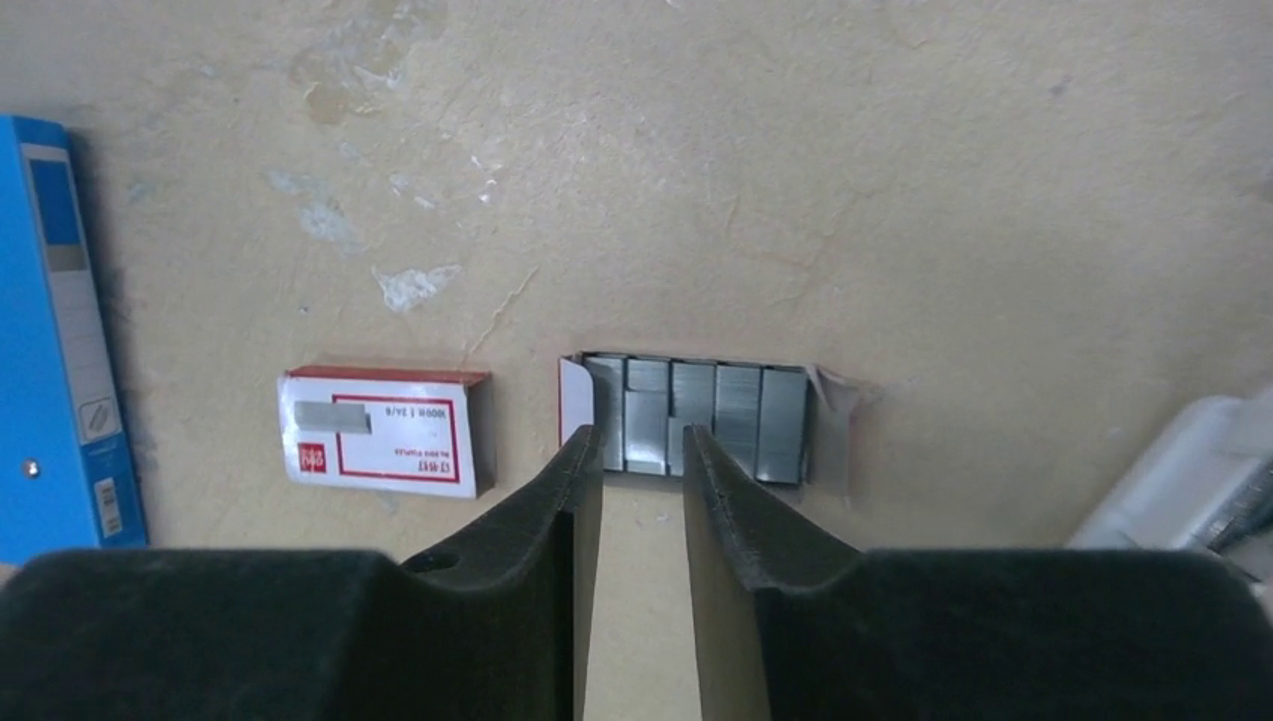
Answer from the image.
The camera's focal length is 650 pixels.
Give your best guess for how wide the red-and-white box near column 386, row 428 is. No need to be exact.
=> The red-and-white box near column 386, row 428: about 0.04 meters.
